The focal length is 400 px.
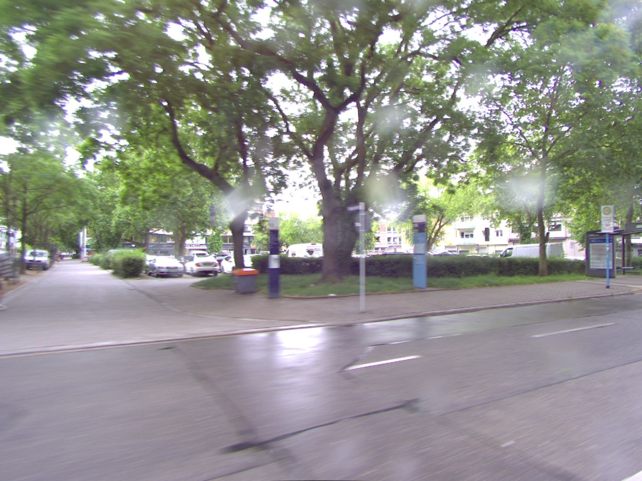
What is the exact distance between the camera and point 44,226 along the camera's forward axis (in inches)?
1947

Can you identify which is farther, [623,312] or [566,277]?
[566,277]

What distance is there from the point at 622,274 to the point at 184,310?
23.1 metres

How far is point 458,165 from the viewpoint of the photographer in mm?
30344

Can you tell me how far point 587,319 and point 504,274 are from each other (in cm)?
1009

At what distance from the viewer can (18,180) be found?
26.2 metres

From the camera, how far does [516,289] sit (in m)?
14.7

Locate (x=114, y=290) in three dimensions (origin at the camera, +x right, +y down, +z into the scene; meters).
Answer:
(-8.31, 1.94, 15.87)

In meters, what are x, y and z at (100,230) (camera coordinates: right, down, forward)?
(-44.30, -1.91, 79.28)

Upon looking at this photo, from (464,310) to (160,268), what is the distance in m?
20.5

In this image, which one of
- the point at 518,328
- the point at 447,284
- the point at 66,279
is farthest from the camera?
the point at 66,279

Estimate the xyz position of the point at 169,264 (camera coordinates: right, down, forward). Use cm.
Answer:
(-989, 151, 2575)

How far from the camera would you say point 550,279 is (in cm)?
1887

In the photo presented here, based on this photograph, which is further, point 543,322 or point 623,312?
point 623,312

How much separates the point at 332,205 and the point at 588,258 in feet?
58.0

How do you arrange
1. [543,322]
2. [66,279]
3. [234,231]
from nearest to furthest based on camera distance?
[543,322], [234,231], [66,279]

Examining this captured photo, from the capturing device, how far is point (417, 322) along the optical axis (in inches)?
612

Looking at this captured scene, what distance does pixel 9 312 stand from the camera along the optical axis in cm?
970

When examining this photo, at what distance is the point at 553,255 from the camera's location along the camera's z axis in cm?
2521

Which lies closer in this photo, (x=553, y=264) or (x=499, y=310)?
(x=499, y=310)

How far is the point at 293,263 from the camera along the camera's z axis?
21.9m

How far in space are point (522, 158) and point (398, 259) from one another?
11958 mm

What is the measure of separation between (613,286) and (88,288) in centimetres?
2190
